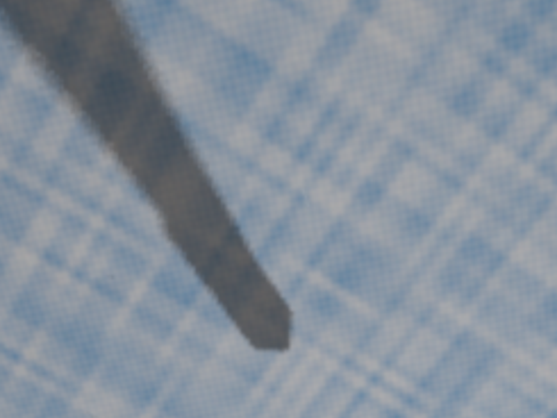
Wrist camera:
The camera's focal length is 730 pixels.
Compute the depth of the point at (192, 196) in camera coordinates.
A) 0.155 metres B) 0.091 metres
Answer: A) 0.155 metres
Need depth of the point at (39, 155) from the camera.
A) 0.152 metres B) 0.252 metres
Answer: A) 0.152 metres
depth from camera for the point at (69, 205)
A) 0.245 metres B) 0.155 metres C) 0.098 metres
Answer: B) 0.155 metres
